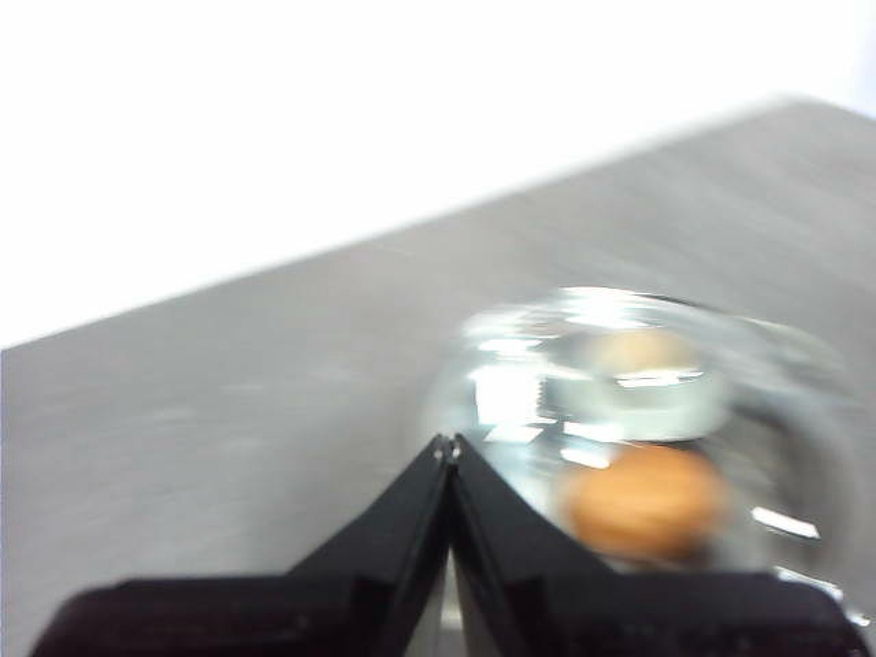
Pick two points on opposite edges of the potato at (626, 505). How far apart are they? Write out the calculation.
Actual size ≈ 10.2 cm
Endpoints: (560, 505), (726, 505)
Apparent size = 726 - 560 = 166 px
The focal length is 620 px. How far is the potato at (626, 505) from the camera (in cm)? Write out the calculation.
Depth = focal length * actual size / apparent size = 620 * 10.2 / 166 = 38.1 cm
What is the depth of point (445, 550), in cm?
11.6
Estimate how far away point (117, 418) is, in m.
0.590
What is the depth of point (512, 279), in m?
0.690
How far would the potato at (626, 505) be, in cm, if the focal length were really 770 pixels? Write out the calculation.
Depth = focal length * actual size / apparent size = 770 * 10.2 / 166 = 47.3 cm
